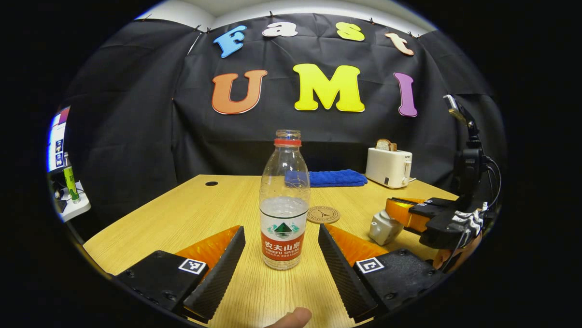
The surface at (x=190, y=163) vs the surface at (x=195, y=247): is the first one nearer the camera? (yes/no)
no
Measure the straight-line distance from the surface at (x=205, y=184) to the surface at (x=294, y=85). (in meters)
0.638
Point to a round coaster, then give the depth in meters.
(x=323, y=214), 0.344 m
